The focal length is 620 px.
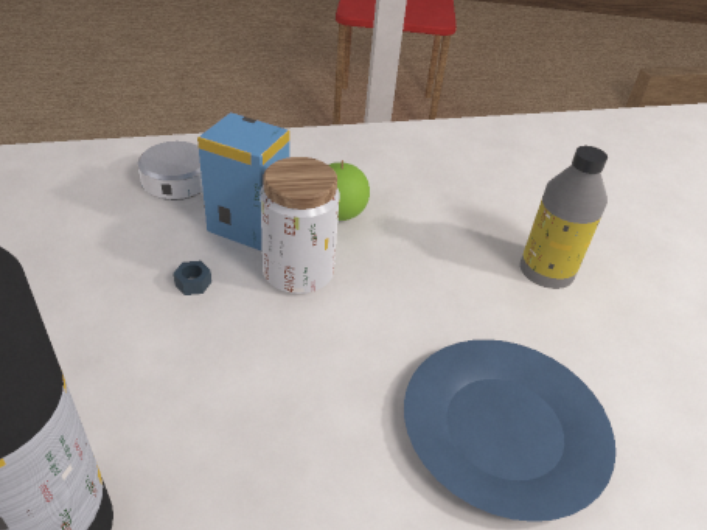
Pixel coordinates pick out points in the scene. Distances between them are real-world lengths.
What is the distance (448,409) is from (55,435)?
31.8 centimetres

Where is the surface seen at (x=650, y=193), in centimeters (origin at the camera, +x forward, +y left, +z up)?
(82.6, -39.5, 9.5)

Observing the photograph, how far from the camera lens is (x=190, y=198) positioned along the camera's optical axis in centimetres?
74.2

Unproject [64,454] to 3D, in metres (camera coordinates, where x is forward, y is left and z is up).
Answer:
(0.353, 0.166, -0.109)

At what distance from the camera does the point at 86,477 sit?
0.387 meters

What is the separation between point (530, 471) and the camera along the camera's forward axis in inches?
19.66

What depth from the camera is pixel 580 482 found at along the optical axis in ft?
1.597

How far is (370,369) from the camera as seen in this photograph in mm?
570

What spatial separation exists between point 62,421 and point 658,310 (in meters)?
0.580

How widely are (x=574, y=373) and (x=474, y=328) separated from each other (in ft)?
0.336

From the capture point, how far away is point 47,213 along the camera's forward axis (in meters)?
0.700

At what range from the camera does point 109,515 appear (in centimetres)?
43.8

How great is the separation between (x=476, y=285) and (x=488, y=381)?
0.132 m

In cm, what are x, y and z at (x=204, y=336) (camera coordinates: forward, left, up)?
(58.3, 14.1, -6.8)

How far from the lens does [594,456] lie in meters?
0.505

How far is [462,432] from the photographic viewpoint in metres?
0.522
